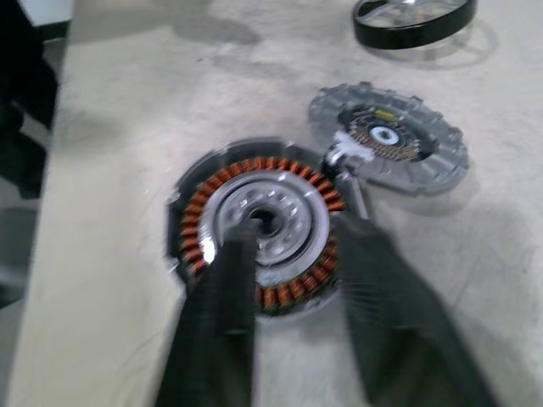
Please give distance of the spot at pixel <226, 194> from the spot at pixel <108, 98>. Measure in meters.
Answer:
0.153 meters
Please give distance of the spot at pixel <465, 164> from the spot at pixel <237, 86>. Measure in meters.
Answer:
0.160 meters
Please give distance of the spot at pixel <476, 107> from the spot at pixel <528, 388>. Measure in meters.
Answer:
0.160 meters
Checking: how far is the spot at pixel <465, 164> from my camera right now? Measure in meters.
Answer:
0.178 meters
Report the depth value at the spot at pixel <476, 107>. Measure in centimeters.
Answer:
21.1 centimeters
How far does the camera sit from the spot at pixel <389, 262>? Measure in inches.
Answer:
2.8 inches
